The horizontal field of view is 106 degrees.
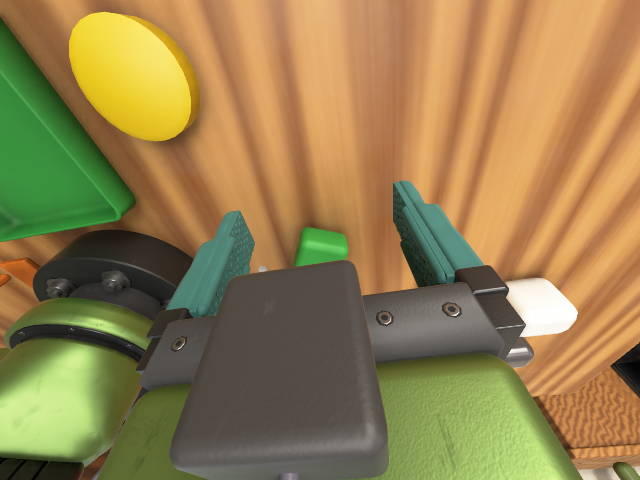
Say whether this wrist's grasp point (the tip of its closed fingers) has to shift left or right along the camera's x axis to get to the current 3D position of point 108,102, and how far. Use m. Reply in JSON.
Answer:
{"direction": "left", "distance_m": 0.146}

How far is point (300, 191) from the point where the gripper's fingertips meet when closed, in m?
0.091

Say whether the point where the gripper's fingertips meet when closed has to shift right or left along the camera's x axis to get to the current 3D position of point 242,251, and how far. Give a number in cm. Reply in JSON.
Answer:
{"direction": "left", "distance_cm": 4.5}

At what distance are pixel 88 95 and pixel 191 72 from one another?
2.77 inches

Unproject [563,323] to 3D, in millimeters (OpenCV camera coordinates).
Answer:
(283, 97, 283)

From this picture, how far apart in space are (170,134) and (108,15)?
68mm

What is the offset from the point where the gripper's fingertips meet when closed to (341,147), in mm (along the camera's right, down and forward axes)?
(20, -65, 57)

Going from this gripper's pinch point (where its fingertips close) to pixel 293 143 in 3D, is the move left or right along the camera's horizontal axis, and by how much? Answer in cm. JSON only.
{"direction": "left", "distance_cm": 2.2}

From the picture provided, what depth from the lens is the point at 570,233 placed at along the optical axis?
0.282 metres

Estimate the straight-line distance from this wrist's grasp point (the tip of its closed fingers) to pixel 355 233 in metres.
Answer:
0.125

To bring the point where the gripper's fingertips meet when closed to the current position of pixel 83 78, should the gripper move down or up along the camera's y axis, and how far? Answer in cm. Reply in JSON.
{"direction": "up", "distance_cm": 9.0}

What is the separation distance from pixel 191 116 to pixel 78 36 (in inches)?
2.69

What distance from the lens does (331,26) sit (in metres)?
0.164

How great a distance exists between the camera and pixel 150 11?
0.157m

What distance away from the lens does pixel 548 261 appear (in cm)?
31.0

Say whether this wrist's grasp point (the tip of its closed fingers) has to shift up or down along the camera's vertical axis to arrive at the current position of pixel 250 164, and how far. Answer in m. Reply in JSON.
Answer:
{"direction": "up", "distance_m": 0.053}

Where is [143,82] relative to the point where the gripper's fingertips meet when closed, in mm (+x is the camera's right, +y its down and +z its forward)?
(-116, -88, 4)

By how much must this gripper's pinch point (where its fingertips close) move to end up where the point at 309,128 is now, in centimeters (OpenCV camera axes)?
(-0.8, -7.7, 4.6)

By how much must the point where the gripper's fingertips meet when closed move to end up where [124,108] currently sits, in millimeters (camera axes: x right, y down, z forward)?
(-136, -76, 14)

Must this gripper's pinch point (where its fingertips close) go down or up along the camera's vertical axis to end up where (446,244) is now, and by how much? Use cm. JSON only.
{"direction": "down", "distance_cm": 1.8}
